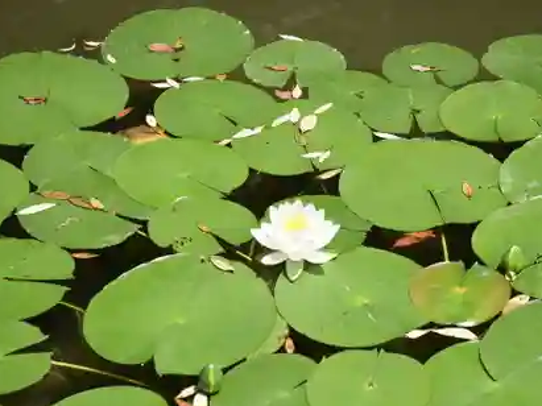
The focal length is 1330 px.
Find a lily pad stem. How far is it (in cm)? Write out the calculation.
Pixel: (96, 372)
Opposite edges: (52, 361), (147, 385)
Apparent size = √((147 − 52)² + (385 − 361)²) = 98 px
Real size ≈ 11.1 cm
Depth = focal length × real size ÷ apparent size = 1330 × 11.1 ÷ 98 = 150.6 cm
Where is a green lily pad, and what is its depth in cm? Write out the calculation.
Pixel: (180, 315)
Opposite edges: (83, 322), (274, 309)
Apparent size = √((274 − 83)² + (322 − 309)²) = 191 px
Real size ≈ 21.7 cm
Depth = focal length × real size ÷ apparent size = 1330 × 21.7 ÷ 191 = 151.1 cm
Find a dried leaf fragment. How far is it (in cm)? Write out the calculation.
Pixel: (413, 239)
Opposite edges: (392, 245), (434, 232)
Apparent size = √((434 − 392)² + (245 − 232)²) = 44 px
Real size ≈ 5.4 cm
Depth = focal length × real size ÷ apparent size = 1330 × 5.4 ÷ 44 = 163.2 cm
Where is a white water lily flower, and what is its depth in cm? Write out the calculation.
Pixel: (296, 233)
Opposite edges: (252, 233), (336, 233)
Apparent size = 336 − 252 = 84 px
Real size ≈ 9.9 cm
Depth = focal length × real size ÷ apparent size = 1330 × 9.9 ÷ 84 = 156.8 cm
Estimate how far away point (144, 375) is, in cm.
148.9
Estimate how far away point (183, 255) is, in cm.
156.5
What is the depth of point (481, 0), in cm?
210.6
